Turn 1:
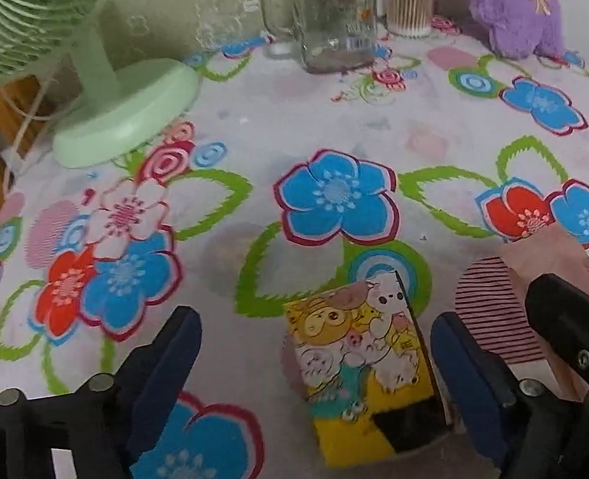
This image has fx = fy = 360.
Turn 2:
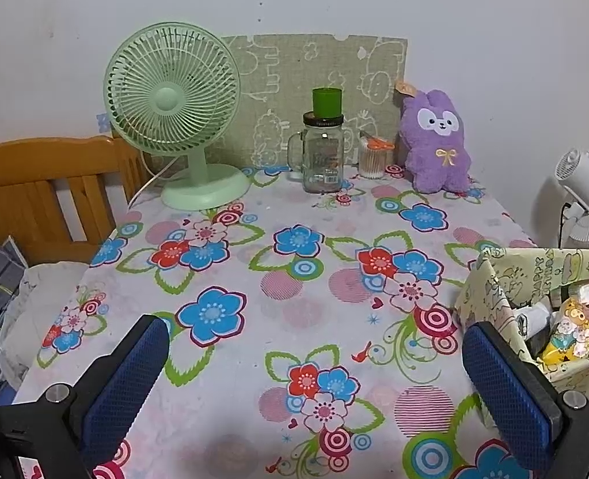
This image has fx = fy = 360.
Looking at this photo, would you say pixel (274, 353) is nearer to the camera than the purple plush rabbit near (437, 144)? yes
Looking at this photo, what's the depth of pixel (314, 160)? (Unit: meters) 0.615 m
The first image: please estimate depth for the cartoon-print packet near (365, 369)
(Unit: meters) 0.125 m
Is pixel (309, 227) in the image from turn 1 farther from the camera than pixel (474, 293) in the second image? no
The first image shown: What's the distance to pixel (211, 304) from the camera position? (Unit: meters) 0.180 m
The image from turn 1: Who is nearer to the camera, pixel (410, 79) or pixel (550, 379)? pixel (550, 379)
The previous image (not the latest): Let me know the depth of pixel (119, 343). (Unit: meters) 0.172 m
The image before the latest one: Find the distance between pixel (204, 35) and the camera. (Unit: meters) 0.374 m
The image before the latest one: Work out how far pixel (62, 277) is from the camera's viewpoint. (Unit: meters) 0.205 m
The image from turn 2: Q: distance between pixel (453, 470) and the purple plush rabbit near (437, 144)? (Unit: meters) 0.556 m
